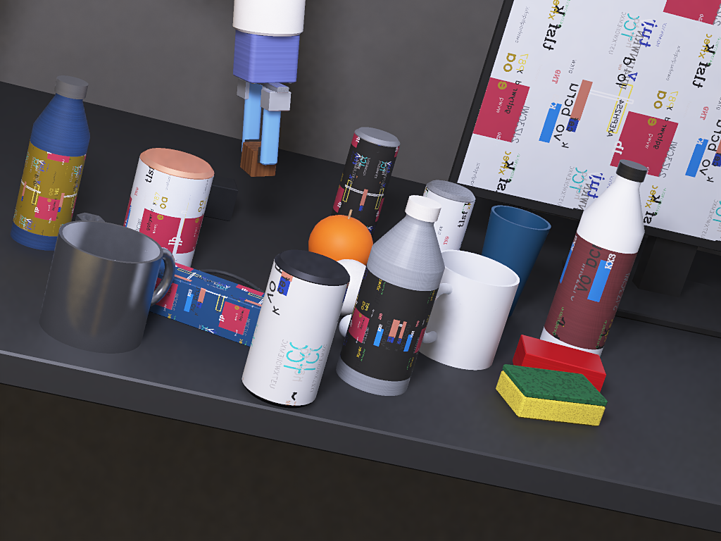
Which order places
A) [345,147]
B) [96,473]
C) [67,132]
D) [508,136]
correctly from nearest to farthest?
[67,132], [508,136], [345,147], [96,473]

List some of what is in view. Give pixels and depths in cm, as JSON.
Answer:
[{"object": "mug", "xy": [469, 311], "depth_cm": 147.0}]

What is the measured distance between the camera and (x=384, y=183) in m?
1.707

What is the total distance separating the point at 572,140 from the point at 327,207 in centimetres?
30.8

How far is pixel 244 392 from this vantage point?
1.306 m

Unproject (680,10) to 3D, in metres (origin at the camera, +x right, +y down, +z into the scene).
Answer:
(0.362, -0.294, 1.728)

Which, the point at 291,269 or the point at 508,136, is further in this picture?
the point at 508,136

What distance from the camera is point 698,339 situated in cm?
177.7

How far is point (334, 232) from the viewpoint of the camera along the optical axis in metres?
1.603

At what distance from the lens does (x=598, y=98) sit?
5.753 feet

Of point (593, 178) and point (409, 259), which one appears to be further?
point (593, 178)

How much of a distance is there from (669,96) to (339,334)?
53.8 centimetres

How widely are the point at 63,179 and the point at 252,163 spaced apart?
22.1 cm

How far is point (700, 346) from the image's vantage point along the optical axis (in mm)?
1757

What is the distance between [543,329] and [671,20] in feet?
1.290

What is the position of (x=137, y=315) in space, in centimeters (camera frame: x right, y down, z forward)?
(-19.0, 3.9, 130.7)

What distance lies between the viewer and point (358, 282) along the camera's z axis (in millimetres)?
1505

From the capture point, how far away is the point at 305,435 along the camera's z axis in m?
1.303
